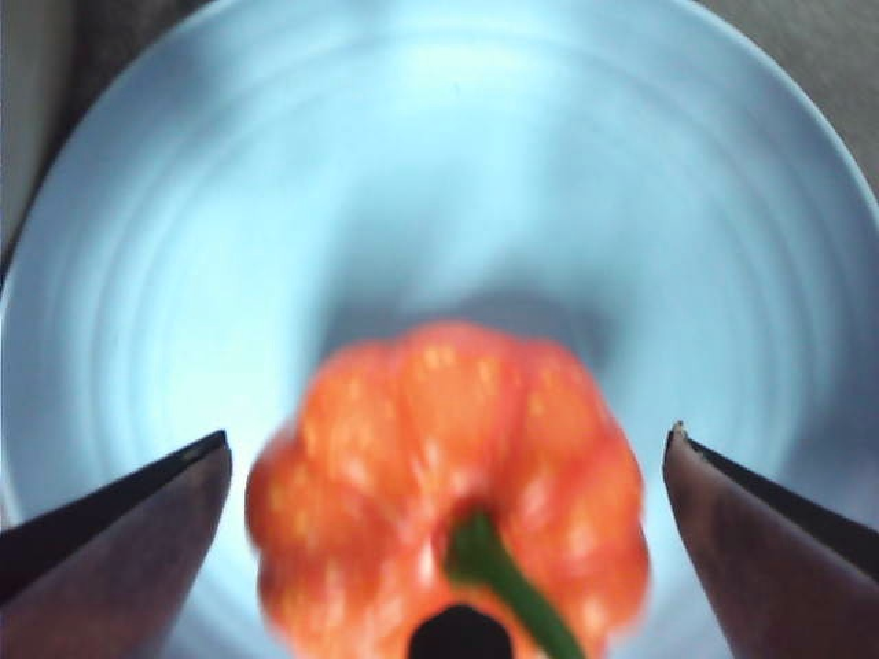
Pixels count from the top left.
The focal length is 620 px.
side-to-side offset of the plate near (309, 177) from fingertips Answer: left by 3.5cm
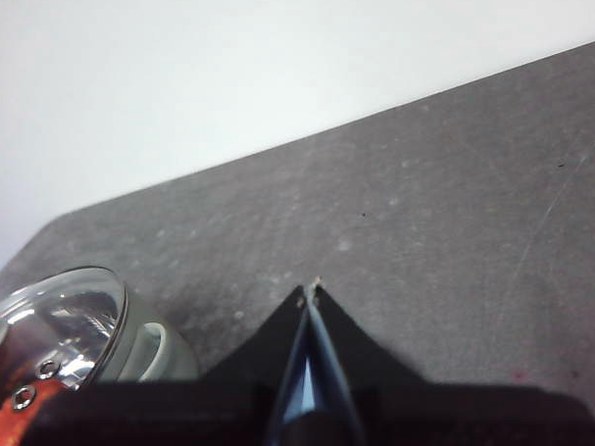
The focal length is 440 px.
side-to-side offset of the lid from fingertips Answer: left by 25.4cm
